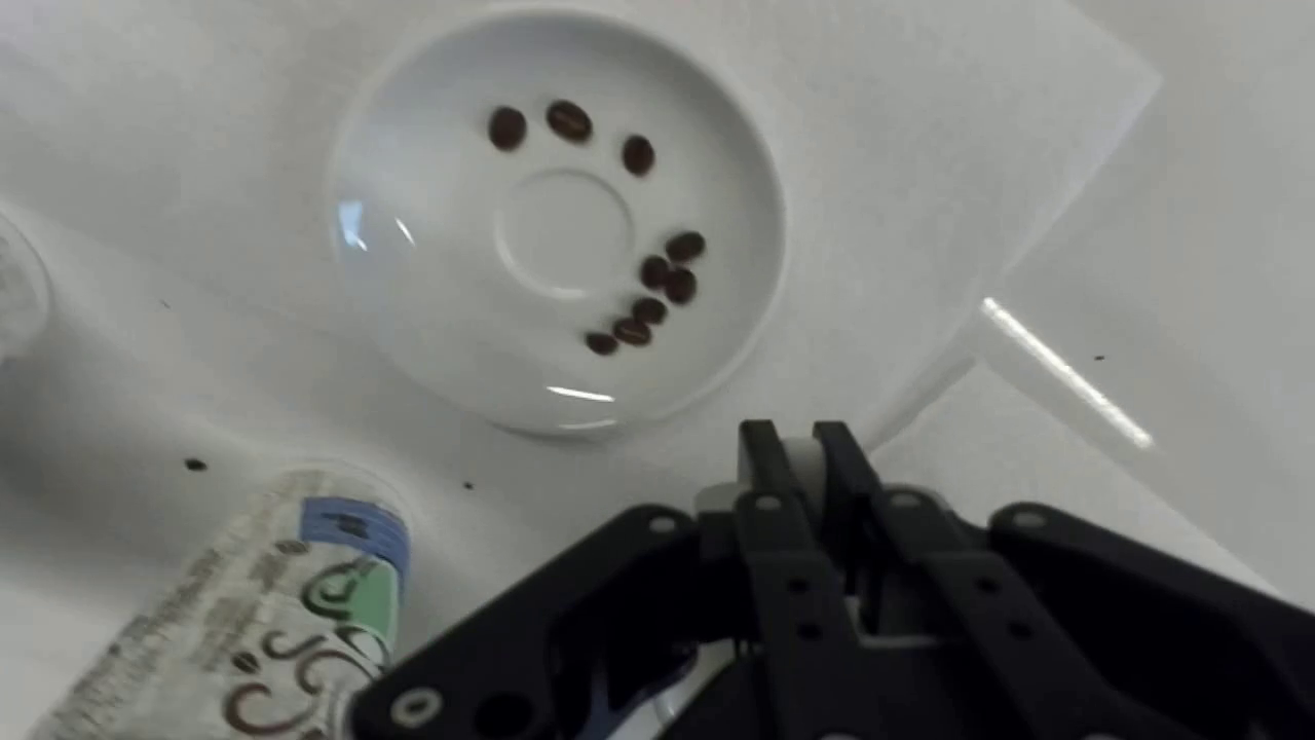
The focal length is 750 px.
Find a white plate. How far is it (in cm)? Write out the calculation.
Location: (495, 243)
Opposite edges: (335, 243), (781, 194)
Apparent size = √((781 − 335)² + (243 − 194)²) = 449 px
True size ≈ 12.2 cm
Distance from the camera = focal length × true size ÷ apparent size = 750 × 12.2 ÷ 449 = 20.4 cm
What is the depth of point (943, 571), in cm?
10.0
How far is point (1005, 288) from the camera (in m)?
0.232
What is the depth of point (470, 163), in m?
0.199
